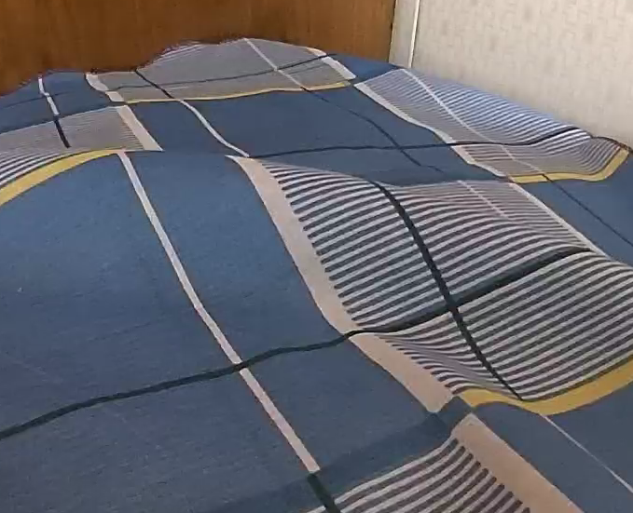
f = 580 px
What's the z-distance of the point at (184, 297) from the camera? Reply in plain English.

Roughly 180 millimetres.

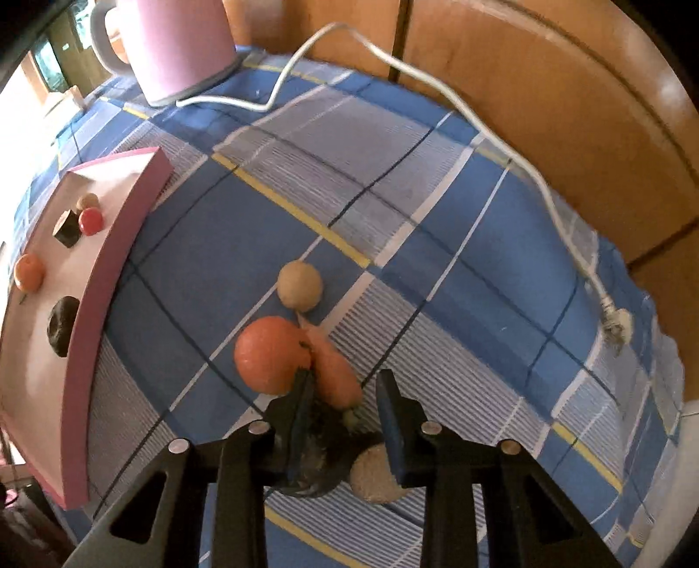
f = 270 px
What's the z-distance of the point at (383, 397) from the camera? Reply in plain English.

Roughly 97 millimetres.

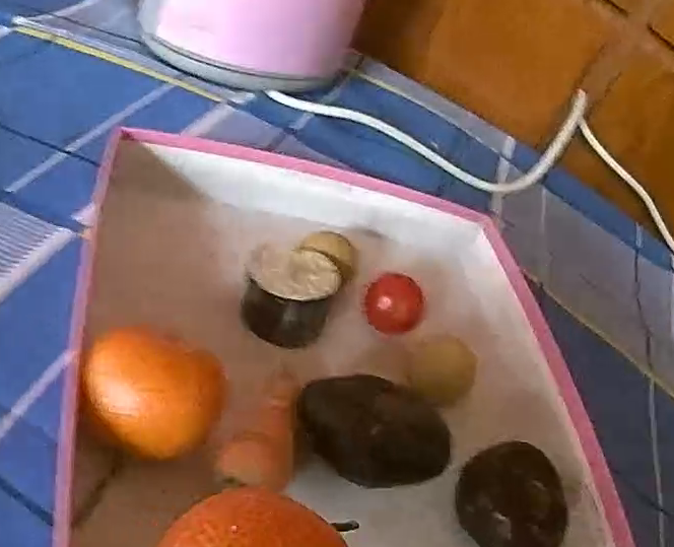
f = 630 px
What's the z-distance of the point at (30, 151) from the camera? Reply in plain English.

Roughly 264 millimetres.

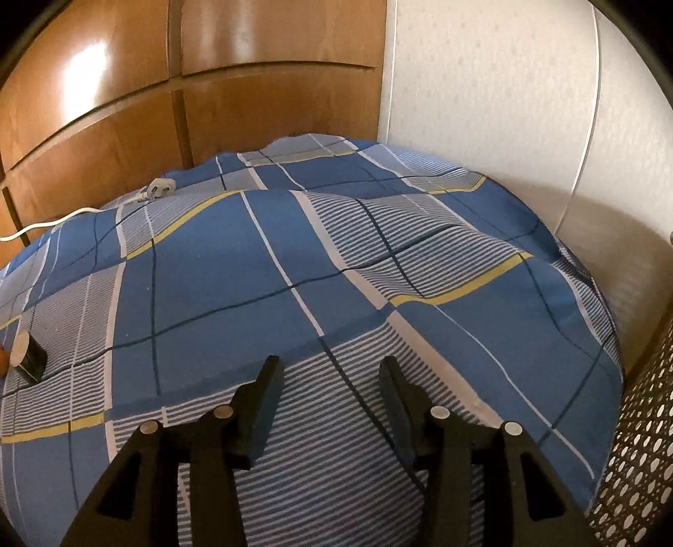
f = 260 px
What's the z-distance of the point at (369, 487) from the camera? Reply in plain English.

Roughly 79 millimetres.

